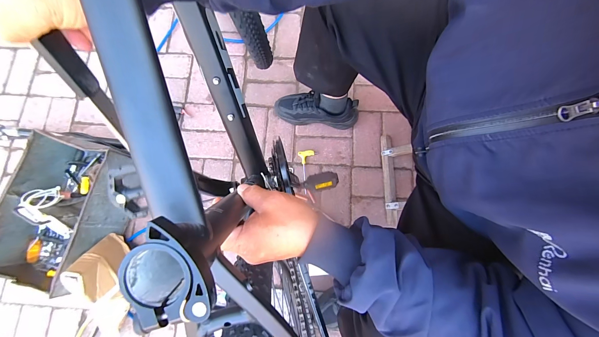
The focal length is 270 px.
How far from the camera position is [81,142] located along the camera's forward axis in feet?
2.49

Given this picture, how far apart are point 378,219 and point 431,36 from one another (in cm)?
54.6

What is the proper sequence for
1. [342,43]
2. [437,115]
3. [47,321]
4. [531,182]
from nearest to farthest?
1. [531,182]
2. [437,115]
3. [342,43]
4. [47,321]

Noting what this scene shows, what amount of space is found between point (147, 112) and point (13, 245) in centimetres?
95.7

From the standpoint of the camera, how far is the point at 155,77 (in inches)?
6.94

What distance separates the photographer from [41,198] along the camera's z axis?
0.74 metres

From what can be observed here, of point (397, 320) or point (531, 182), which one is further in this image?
point (397, 320)

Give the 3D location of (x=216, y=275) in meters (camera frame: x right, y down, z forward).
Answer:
(-0.064, 0.082, 0.204)

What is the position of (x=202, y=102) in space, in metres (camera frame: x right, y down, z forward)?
(-0.347, -0.234, 0.946)

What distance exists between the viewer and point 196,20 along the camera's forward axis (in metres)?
0.35

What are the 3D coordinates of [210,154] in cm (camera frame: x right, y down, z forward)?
(-30.6, -4.7, 90.7)

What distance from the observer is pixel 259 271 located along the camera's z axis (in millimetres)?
331

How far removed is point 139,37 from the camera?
17.1cm

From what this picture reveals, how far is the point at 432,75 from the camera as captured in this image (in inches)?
11.47

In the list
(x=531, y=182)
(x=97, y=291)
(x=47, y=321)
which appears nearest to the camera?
(x=531, y=182)

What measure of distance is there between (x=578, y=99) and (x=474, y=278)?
0.20m

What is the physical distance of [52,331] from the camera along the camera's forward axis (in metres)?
0.78

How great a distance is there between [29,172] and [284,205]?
0.88 metres

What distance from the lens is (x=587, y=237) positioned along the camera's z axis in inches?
7.29

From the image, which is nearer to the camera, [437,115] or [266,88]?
[437,115]

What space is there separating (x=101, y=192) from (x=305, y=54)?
2.116ft

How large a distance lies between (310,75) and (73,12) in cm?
57.4

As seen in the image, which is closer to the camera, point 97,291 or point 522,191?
point 522,191
